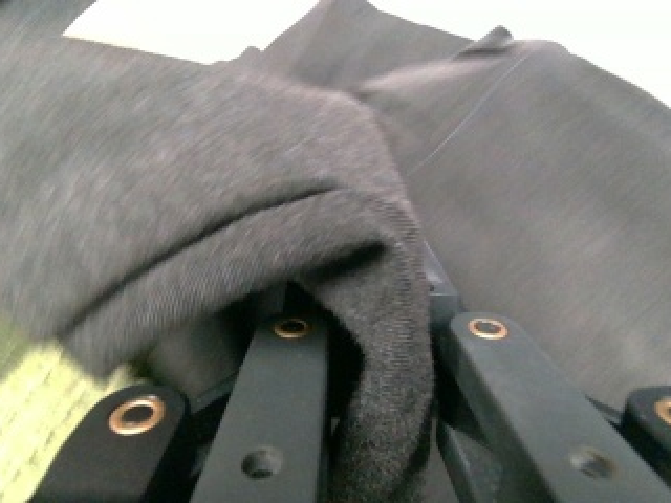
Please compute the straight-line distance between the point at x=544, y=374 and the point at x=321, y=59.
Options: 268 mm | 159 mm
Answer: 268 mm
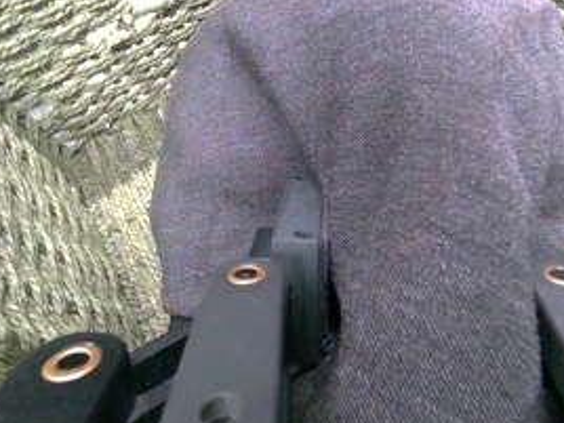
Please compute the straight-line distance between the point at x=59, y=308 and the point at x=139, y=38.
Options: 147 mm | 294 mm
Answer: 147 mm
